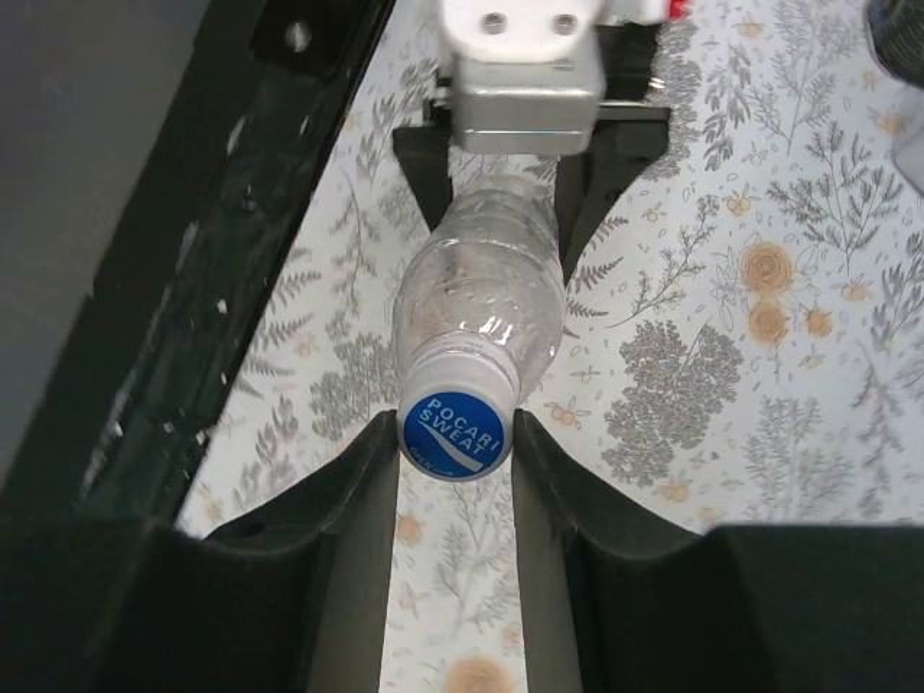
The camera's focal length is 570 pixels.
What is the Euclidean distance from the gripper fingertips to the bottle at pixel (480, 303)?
1.5 in
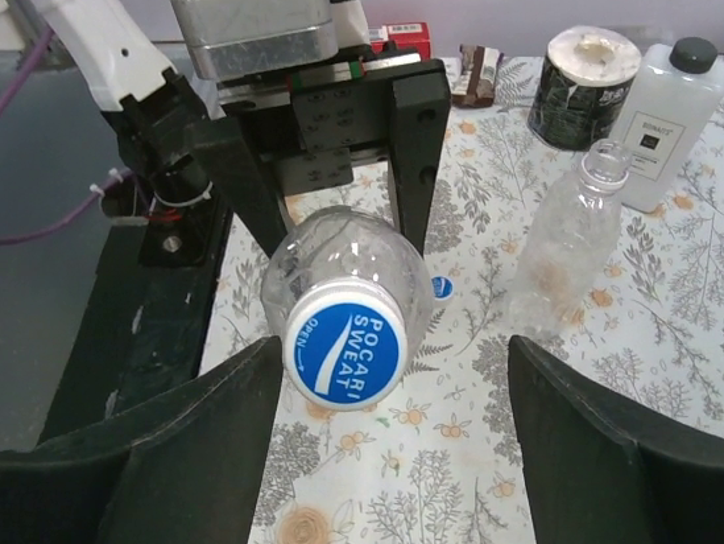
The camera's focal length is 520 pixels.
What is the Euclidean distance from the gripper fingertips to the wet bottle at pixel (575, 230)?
9.9 in
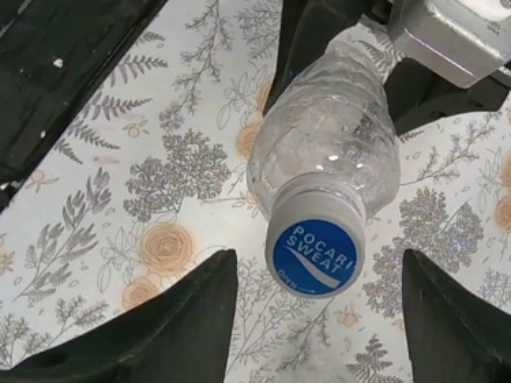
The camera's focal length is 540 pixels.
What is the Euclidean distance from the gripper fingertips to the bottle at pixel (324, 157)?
1.9 in
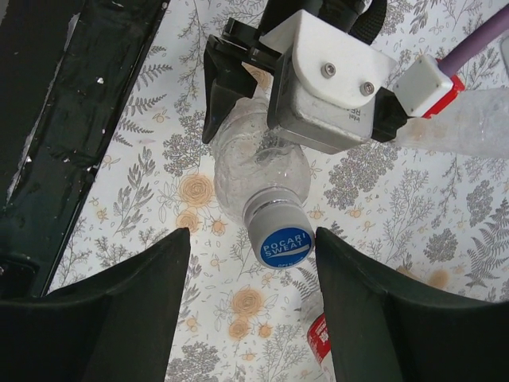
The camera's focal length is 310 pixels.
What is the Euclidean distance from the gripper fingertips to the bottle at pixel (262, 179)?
1.3 in
